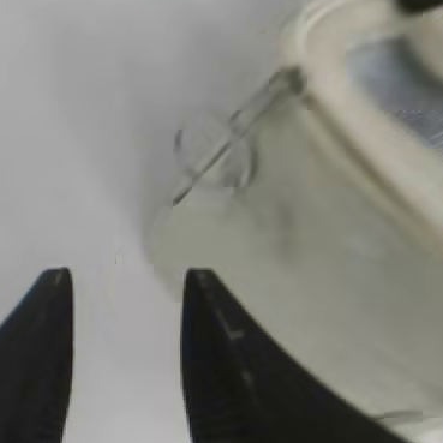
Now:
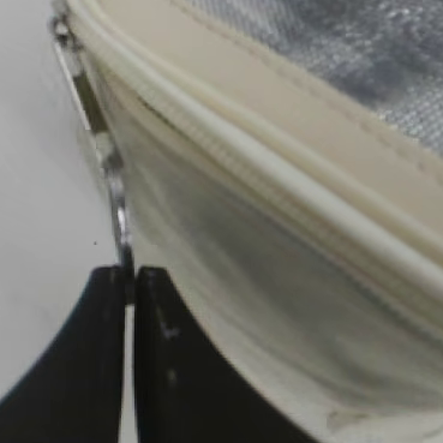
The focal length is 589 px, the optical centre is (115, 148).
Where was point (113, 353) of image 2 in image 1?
on the gripper
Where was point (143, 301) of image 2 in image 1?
on the gripper
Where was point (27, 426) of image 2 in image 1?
on the gripper
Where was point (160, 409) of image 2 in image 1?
on the gripper
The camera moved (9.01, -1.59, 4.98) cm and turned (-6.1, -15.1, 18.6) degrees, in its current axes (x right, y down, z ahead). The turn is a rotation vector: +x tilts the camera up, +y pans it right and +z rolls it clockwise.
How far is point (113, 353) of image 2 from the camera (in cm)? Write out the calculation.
In image 1: it moves with the camera, so can't triangulate
Depth ~ 8.6 cm
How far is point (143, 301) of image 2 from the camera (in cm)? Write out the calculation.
In image 1: it moves with the camera, so can't triangulate
Depth ~ 10.1 cm
